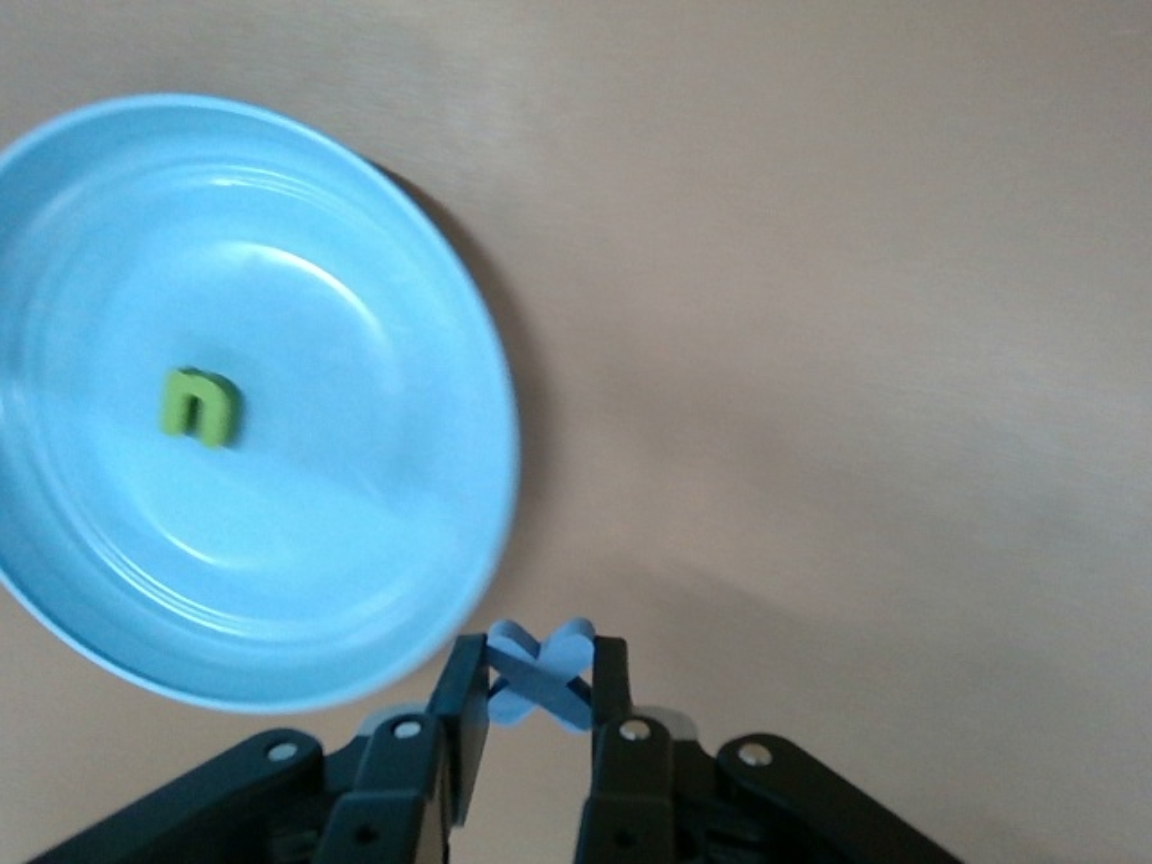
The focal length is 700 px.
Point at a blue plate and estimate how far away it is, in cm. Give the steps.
Pixel: (258, 409)
Endpoints: (259, 108), (259, 710)
Apparent size = 710 - 108 = 602 px
Real size ≈ 19.5 cm
Depth = focal length × real size / apparent size = 700 × 19.5 / 602 = 22.7 cm
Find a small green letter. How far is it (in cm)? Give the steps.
Pixel: (202, 400)
Endpoints: (163, 398), (238, 417)
Apparent size = √((238 - 163)² + (417 - 398)²) = 77 px
Real size ≈ 2.5 cm
Depth = focal length × real size / apparent size = 700 × 2.5 / 77 = 22.7 cm
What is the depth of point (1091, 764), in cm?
24.6
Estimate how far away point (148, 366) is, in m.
0.240
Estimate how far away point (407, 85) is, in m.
0.214
